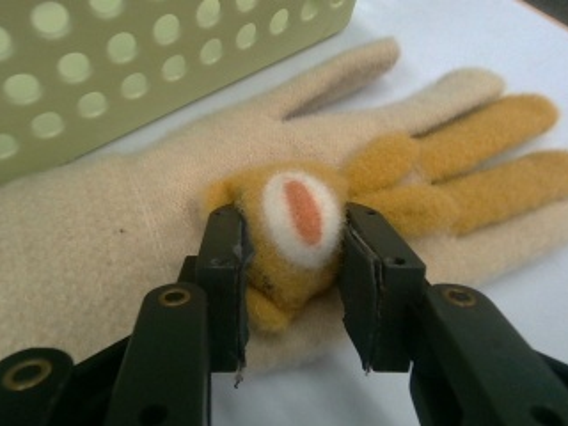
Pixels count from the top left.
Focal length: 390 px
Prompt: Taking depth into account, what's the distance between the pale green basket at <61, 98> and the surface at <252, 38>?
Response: 7.0 cm

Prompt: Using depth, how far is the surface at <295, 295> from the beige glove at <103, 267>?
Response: 5.2 cm

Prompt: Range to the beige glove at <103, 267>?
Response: 9.9 cm

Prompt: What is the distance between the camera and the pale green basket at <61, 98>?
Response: 11.1 cm

